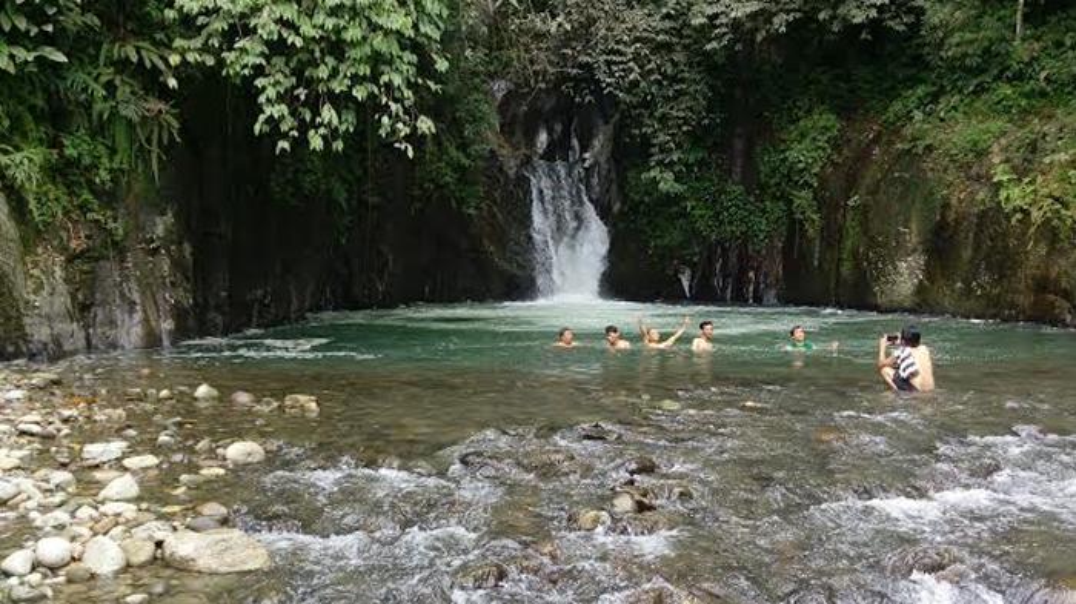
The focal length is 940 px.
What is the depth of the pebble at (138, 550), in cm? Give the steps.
Opposite edges: (121, 548), (156, 548)
Real size ≈ 18.5 cm
Size in the image = 156 - 121 = 35 px
Depth = focal length · real size / size in the image = 940 · 18.5 / 35 = 496.9 cm
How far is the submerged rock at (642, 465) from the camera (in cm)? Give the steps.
Opposite edges: (625, 468), (659, 466)
Real size ≈ 24.0 cm
Size in the image = √((659 - 625)² + (468 - 466)²) = 34 px
Depth = focal length · real size / size in the image = 940 · 24.0 / 34 = 663.5 cm
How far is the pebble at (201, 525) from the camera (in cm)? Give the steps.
Opposite edges: (186, 526), (221, 523)
Real size ≈ 20.1 cm
Size in the image = √((221 - 186)² + (526 - 523)²) = 35 px
Depth = focal length · real size / size in the image = 940 · 20.1 / 35 = 539.8 cm
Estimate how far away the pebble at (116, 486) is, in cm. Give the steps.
Opposite edges: (98, 495), (140, 489)
Real size ≈ 26.6 cm
Size in the image = √((140 - 98)² + (495 - 489)²) = 42 px
Depth = focal length · real size / size in the image = 940 · 26.6 / 42 = 595.3 cm
